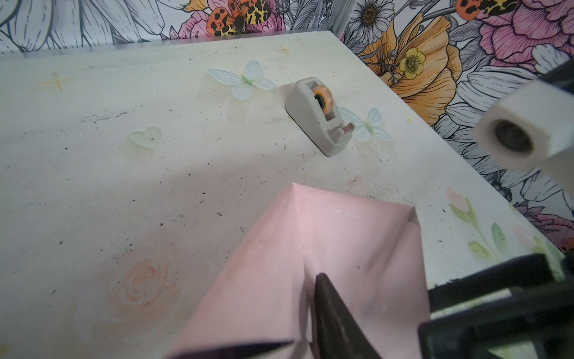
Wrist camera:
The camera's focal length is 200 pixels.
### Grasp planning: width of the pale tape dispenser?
0.062 meters.

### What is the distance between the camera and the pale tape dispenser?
0.307 meters.

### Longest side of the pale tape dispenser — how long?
0.119 meters.

